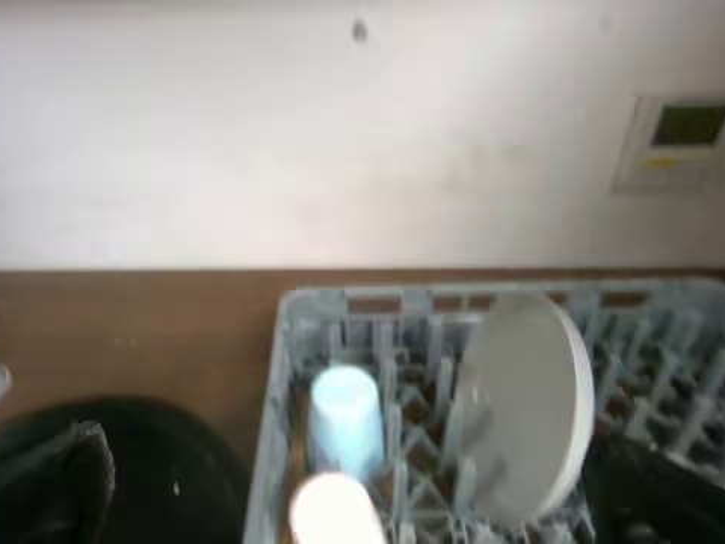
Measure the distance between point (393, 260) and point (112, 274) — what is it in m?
0.424

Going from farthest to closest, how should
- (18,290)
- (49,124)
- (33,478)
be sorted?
1. (18,290)
2. (49,124)
3. (33,478)

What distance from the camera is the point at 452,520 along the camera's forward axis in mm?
413

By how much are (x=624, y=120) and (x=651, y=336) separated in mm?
258

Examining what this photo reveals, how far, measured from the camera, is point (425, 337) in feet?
1.837

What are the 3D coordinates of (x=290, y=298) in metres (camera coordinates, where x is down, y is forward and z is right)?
(0.028, 0.517, -0.076)

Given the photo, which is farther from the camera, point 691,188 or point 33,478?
point 691,188

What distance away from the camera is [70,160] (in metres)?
0.636

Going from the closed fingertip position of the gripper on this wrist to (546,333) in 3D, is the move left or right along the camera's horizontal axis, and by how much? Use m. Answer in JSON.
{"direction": "right", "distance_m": 0.139}

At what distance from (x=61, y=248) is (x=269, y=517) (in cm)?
57.2

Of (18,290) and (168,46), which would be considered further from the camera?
(18,290)

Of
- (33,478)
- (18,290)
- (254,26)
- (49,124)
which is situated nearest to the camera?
(33,478)

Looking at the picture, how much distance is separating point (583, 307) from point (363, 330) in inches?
9.59

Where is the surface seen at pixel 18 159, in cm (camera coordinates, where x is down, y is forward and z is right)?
(-15.2, 63.4, -46.3)

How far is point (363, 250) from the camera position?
0.719m

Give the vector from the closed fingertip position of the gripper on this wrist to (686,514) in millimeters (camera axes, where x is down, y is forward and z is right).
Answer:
(-1, -25, 49)

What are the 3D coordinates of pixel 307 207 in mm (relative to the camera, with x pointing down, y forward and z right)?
(-89, 679, -77)

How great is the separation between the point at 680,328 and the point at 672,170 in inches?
8.05

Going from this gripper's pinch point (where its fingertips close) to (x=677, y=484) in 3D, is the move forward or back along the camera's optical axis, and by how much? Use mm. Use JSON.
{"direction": "back", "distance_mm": 23}

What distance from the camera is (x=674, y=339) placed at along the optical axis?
55.7 cm

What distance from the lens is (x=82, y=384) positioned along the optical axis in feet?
1.806

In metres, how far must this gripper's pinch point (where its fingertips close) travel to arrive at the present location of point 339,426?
0.323

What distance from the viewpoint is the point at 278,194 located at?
26.25 inches

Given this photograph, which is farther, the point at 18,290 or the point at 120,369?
the point at 18,290

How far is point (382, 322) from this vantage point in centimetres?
54.6

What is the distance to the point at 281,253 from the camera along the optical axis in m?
0.724

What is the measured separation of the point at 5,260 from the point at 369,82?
619 mm
